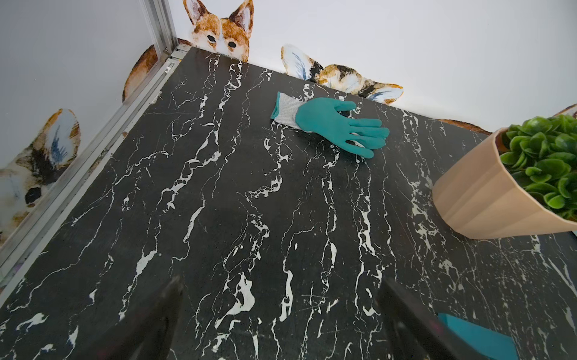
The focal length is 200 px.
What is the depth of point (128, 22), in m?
0.37
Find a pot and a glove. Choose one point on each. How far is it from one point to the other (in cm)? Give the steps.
Pot: at (481, 203), depth ≈ 27.2 cm
Glove: at (317, 118), depth ≈ 37.0 cm
Gap across the image ≈ 24.6 cm
Depth gap = 37.0 - 27.2 = 9.8 cm
Straight-line distance = sqrt(gap across the image^2 + depth gap^2) = sqrt(24.6^2 + 9.8^2) = 26.5 cm
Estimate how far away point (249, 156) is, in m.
0.34
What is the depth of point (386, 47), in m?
0.41
